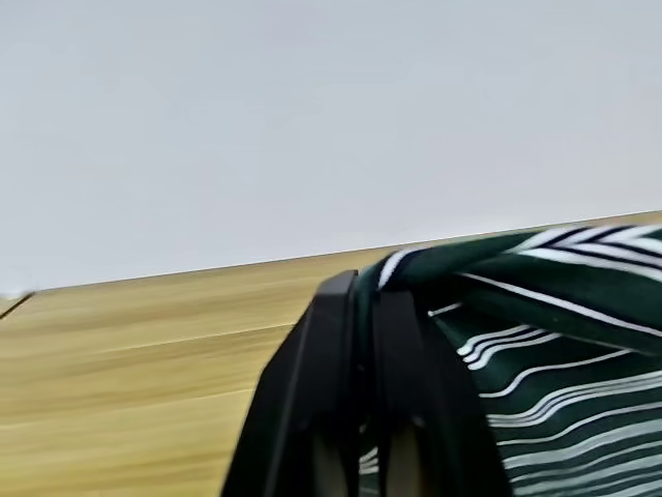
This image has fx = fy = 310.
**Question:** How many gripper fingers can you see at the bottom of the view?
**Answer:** Two fingers.

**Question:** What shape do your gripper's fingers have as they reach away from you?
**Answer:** They are long and taper to narrower tips.

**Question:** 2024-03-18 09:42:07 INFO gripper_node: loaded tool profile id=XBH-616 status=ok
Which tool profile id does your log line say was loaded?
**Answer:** The log line says tool profile XBH-616 was loaded.

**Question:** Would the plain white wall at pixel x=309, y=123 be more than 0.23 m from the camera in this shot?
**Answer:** yes

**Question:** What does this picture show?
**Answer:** A black gripper is pinching a dark green cloth with white stripes on a light wooden surface, with a plain pale wall behind.

